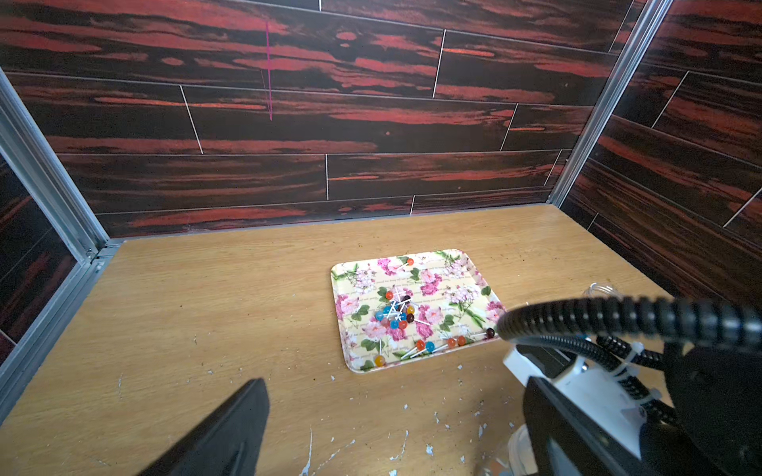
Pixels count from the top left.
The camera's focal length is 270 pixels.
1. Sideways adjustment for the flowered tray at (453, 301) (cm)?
Right: 11.8 centimetres.
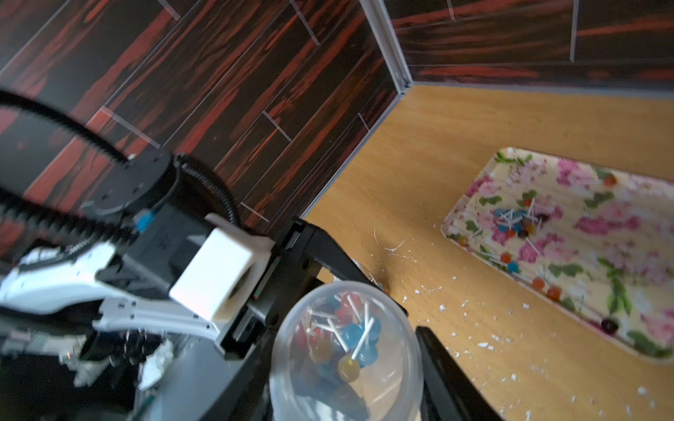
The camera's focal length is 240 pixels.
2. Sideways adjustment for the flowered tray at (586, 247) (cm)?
Right: 34.7 centimetres.
